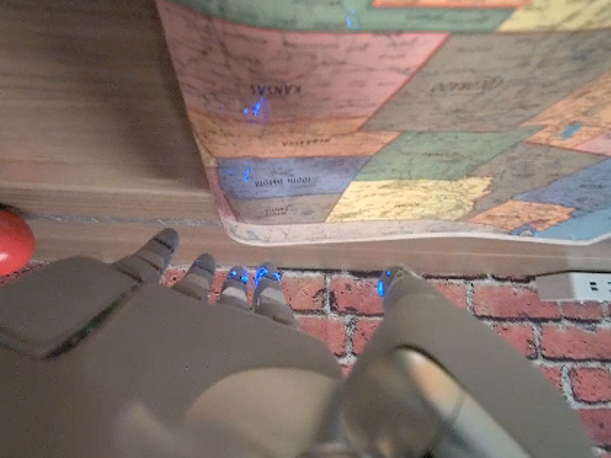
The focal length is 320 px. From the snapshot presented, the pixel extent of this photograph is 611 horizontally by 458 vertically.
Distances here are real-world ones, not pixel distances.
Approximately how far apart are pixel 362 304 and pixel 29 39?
0.590 meters

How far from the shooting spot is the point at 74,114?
144 mm

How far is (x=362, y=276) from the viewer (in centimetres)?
63.7

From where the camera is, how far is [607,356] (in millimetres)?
724

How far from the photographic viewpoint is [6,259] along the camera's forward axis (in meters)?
0.243

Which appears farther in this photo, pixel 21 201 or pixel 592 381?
pixel 592 381

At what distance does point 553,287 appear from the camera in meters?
0.686

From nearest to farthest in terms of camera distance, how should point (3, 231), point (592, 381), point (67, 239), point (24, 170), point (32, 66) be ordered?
point (32, 66)
point (24, 170)
point (3, 231)
point (67, 239)
point (592, 381)

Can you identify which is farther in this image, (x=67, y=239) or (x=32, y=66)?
(x=67, y=239)

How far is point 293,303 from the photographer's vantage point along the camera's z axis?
590 millimetres

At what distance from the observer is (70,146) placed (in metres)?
0.170

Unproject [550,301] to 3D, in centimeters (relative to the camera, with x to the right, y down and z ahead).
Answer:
(48.9, 13.6, 72.7)

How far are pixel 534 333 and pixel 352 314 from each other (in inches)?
14.61

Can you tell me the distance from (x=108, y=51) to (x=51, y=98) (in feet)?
0.153

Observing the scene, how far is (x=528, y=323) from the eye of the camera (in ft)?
2.299

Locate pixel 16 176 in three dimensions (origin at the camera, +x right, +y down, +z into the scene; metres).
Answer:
(-0.204, -0.034, 0.204)

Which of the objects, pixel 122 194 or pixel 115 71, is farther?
pixel 122 194

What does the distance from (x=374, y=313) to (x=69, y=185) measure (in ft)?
1.751

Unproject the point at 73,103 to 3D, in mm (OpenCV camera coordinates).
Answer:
(-108, -54, 137)

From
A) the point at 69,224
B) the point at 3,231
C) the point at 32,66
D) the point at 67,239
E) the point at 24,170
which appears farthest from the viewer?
the point at 67,239

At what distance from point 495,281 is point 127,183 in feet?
2.330

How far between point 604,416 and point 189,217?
2.775 feet

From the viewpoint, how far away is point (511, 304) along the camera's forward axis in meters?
0.701
